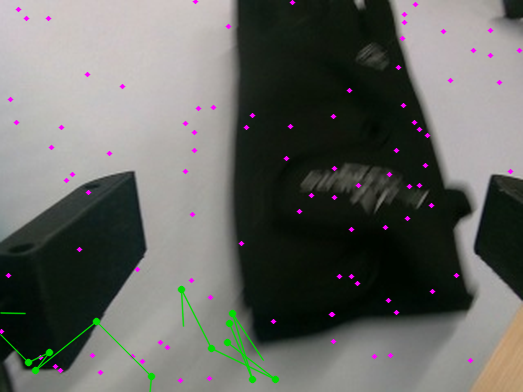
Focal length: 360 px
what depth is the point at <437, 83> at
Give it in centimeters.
21.4 cm.
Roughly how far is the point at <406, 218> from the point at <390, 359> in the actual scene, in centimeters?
6.0 cm.
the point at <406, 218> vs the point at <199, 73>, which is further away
The point at <199, 73>.
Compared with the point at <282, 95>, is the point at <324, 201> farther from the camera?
No.
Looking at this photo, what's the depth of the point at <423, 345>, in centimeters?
14.4 cm.
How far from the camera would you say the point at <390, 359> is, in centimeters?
14.1 cm.
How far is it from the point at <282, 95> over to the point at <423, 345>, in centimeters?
12.5 cm.
